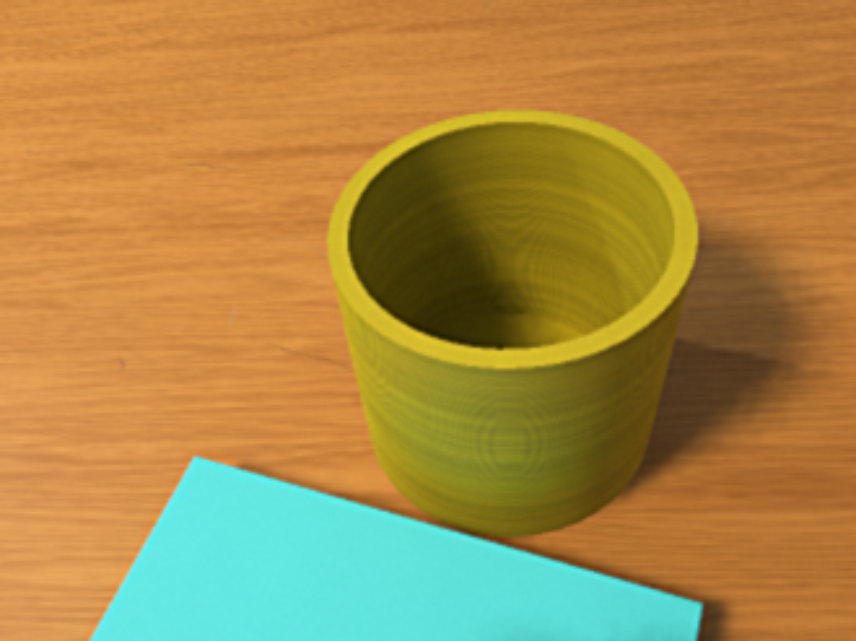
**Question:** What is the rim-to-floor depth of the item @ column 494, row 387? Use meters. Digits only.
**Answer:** 0.075

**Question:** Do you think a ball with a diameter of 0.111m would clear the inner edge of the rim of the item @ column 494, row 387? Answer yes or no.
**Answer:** No

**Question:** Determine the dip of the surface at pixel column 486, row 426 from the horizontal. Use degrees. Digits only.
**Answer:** 90

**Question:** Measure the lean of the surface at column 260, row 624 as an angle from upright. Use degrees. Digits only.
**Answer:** 90

